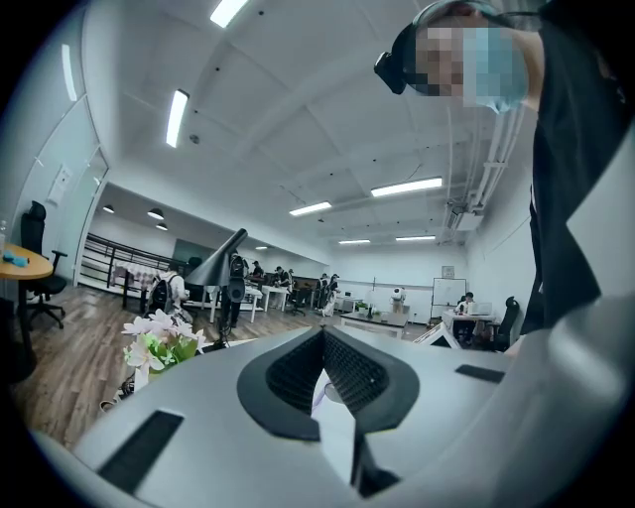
I'd like the distance from the camera to pixel 231,169. Tell me briefly. -> Pixel 231,169 is at a depth of 11.0 feet.
camera to pixel 308,266 distance pls
Tell me briefly. -> The camera is separated from pixel 308,266 by 18.7 feet.
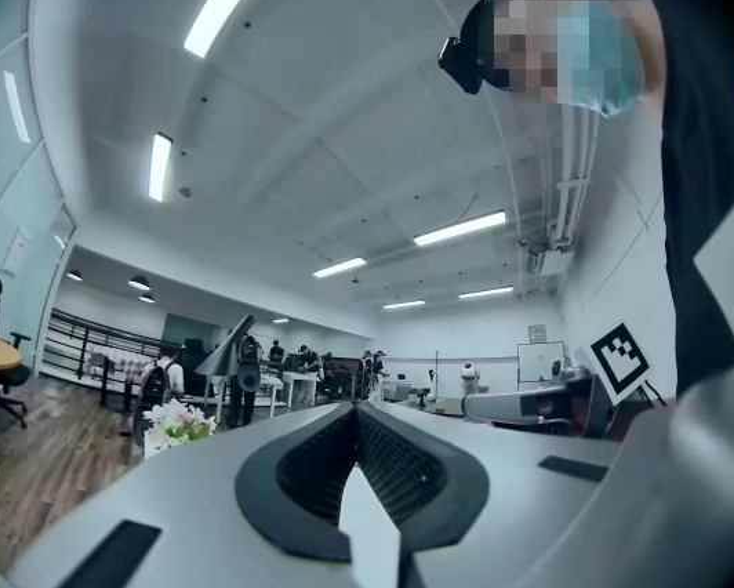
I'd like the distance from the camera to pixel 244,167. Tell me briefly. -> Pixel 244,167 is at a depth of 8.5 feet.
camera to pixel 309,282 distance pls
Tell me briefly. -> The camera is separated from pixel 309,282 by 17.6 feet.
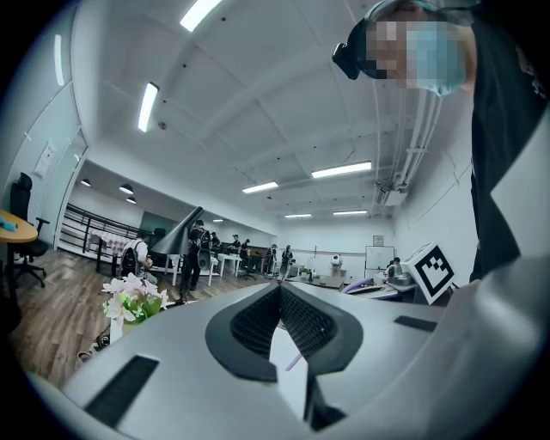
I'd like the distance from the camera to pixel 345,188. Tell me briefly. -> Pixel 345,188 is at a depth of 12.9 feet.
camera to pixel 381,147 distance pls
Tell me briefly. -> The camera is separated from pixel 381,147 by 7.4 feet.
